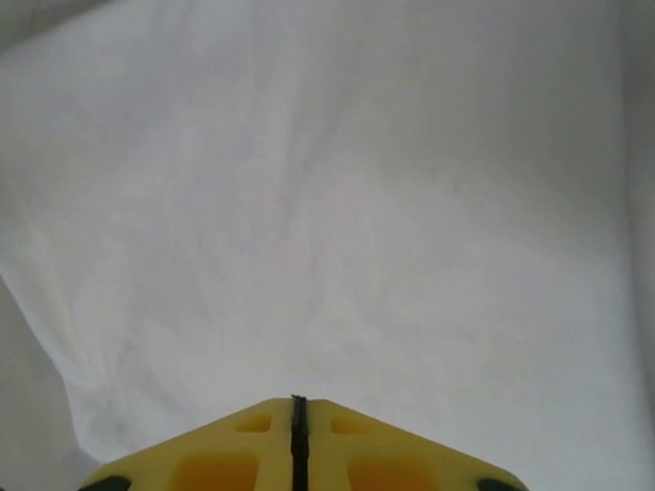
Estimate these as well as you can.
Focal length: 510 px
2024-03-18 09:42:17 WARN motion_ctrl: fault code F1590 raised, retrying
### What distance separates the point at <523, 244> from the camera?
5.8in from the camera.

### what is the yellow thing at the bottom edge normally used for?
gripping and picking things up

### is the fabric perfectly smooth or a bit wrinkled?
it's spread out but a bit wrinkled.

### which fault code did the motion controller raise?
it raised fault code F1590.

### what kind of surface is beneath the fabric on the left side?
it's a plain greyish surface.

